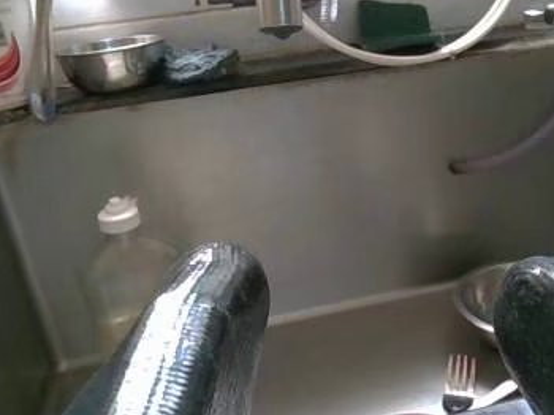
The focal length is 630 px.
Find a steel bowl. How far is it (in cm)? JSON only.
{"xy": [106, 65], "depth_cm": 47.3}
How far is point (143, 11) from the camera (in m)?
0.513
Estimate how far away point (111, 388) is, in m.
0.063
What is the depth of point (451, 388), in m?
0.491
